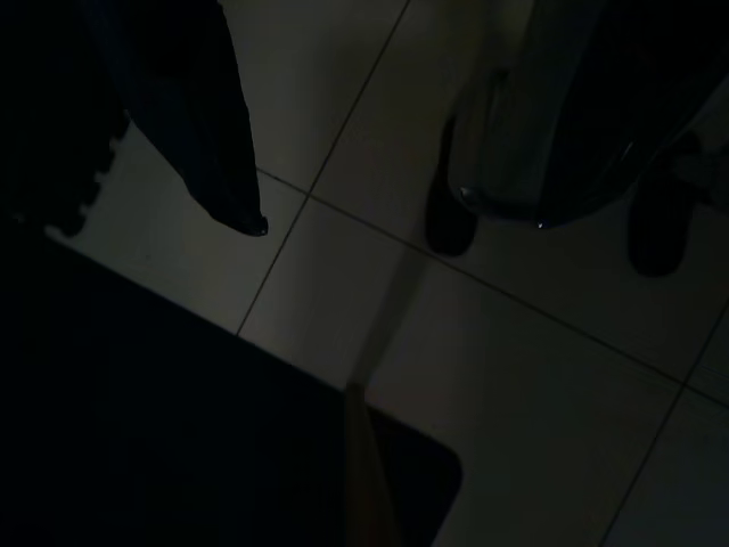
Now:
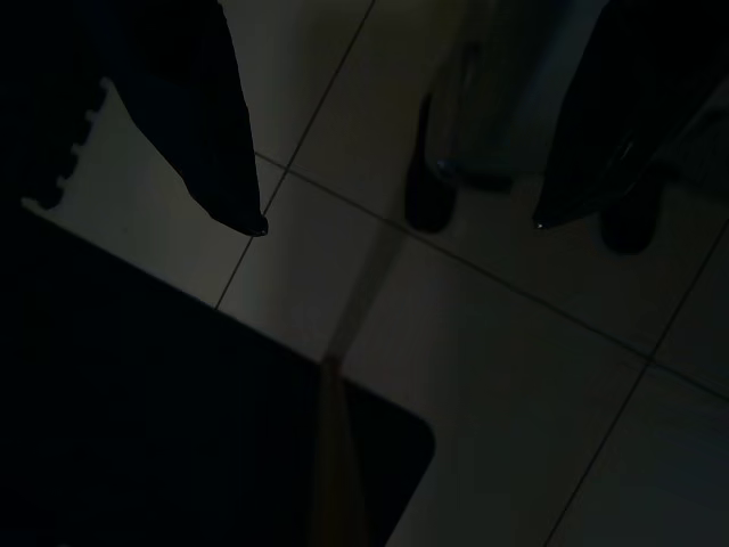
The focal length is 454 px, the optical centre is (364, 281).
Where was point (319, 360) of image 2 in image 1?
[343, 387]
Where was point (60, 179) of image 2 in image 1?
[83, 207]
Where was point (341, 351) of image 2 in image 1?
[364, 378]
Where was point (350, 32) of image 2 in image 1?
[371, 59]
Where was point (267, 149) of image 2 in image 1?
[288, 175]
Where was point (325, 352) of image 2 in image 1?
[348, 379]
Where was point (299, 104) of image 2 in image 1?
[320, 130]
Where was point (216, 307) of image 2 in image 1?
[237, 333]
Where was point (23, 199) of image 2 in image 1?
[46, 228]
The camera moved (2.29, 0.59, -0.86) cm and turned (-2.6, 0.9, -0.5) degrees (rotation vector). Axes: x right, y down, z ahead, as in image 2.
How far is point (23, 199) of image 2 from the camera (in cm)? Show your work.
In image 1: (46, 228)
Lens distortion: small
Without the rotation = (46, 228) rotated by (2.6, -0.9, 0.5) degrees = (34, 203)
Shift in x = 34 - 23 = 11 px
Pixels from centre = 34 - 364 = -330 px
Depth = (focal length × move right - pixels from centre × move ahead) / shift = (454 × 2.29 - (-330) × (-0.86)) / 11 = (1039.66 - 283.8) / 11 = 755.86 / 11 = 68.7 cm
